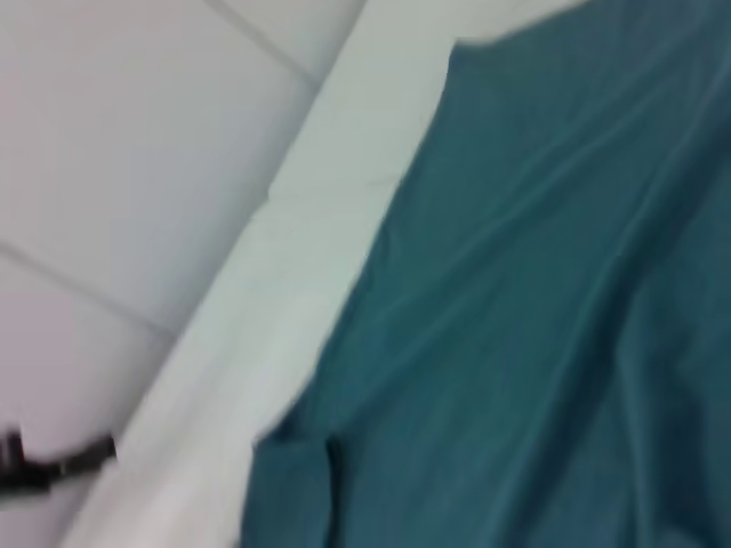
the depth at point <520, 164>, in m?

0.508 m

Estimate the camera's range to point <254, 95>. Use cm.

90.5 cm

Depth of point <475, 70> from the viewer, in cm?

62.6 cm

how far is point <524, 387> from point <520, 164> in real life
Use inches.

7.4 in

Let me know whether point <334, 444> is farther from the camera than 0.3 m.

yes

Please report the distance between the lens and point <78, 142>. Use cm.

80.6 cm

